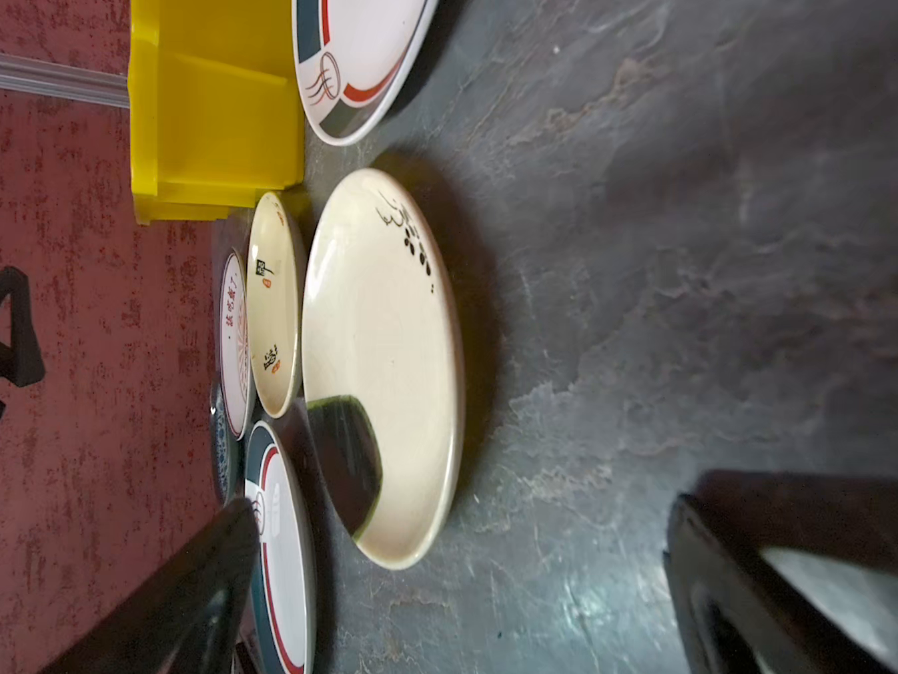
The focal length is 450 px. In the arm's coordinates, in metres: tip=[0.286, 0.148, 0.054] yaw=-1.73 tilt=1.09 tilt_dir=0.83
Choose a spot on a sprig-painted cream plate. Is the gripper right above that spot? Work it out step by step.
Sprig-painted cream plate: pixel (383, 367)
Going straight down, the gripper lands at: (585, 481)
Offset right in the picture ≈ -0.116 m
Offset up in the picture ≈ 0.014 m
Picture right, in the arm's axes = (cos(yaw), sin(yaw)) = (cos(-1.73), sin(-1.73)) = (-0.159, -0.987)
Picture up, in the arm's axes = (-sin(yaw), cos(yaw)) = (0.987, -0.159)
Move = offset right * picture right + offset up * picture up = -0.116 * (-0.159, -0.987) + 0.014 * (0.987, -0.159) = (0.032, 0.112) m
Goal = tip + move = (0.286, 0.148) + (0.032, 0.112) = (0.318, 0.260) m
Length of the move = sqrt(0.032^2 + 0.112^2) = 0.116 m
Lined up (within 0.02 m)? 0.116 >= 0.02, so no
